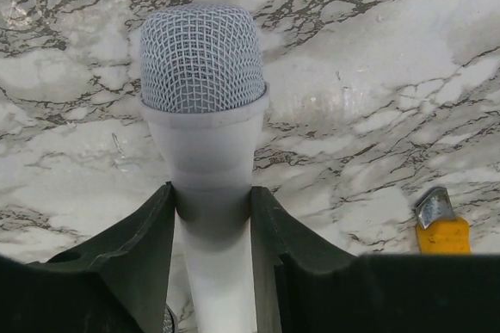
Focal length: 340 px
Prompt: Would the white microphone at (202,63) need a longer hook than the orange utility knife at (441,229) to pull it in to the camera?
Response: No.

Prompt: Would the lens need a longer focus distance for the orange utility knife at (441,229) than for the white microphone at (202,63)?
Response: Yes.

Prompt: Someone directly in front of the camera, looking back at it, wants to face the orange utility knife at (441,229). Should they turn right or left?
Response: Left.

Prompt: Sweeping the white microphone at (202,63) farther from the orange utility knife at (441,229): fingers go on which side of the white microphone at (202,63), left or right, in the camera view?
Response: Right.

